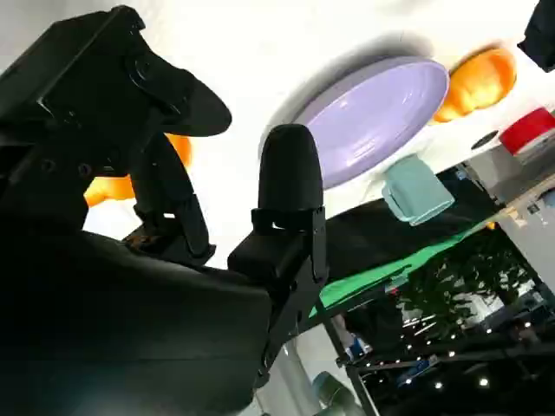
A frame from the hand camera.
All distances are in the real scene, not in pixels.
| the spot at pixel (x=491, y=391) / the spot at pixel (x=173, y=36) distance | 540.1 centimetres |
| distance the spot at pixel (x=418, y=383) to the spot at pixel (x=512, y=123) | 491.7 centimetres |
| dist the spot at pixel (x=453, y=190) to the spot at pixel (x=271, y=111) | 104.2 centimetres |
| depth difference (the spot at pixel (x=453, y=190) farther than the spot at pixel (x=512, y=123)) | 48.0 centimetres |
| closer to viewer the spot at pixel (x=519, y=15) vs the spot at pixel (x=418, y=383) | the spot at pixel (x=519, y=15) |
